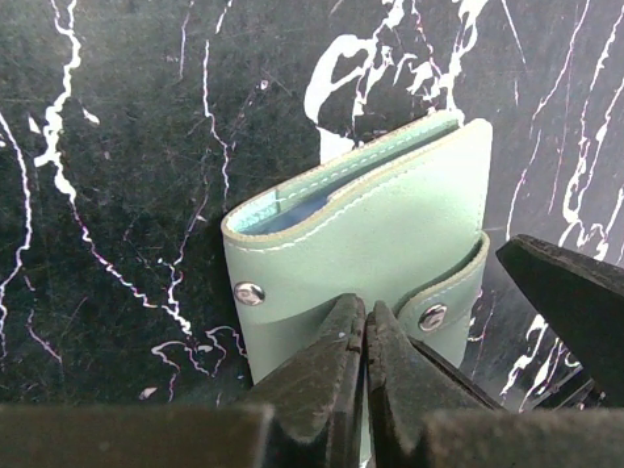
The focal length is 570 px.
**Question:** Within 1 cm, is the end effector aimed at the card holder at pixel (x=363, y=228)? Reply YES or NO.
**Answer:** NO.

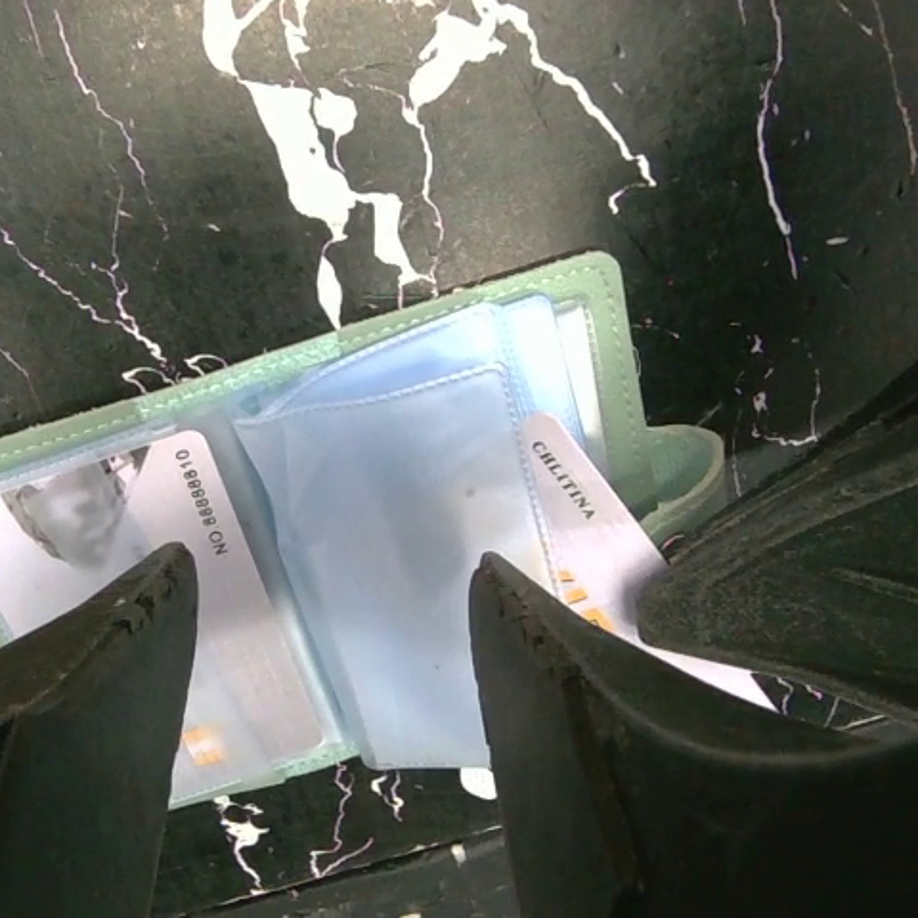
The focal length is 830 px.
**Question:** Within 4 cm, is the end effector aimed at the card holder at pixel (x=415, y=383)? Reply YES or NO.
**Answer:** YES.

